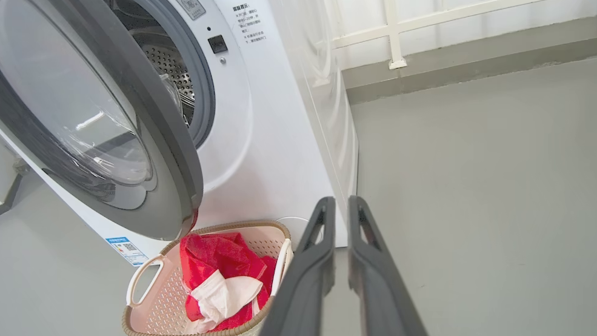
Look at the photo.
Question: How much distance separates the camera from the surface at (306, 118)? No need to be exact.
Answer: 46 cm

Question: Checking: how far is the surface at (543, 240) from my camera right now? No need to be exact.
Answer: 50 cm

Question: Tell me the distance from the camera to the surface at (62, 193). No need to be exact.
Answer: 68 cm

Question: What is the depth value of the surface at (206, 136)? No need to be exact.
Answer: 54 cm

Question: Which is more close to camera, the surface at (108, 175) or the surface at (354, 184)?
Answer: the surface at (108, 175)

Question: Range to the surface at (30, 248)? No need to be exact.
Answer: 116 cm

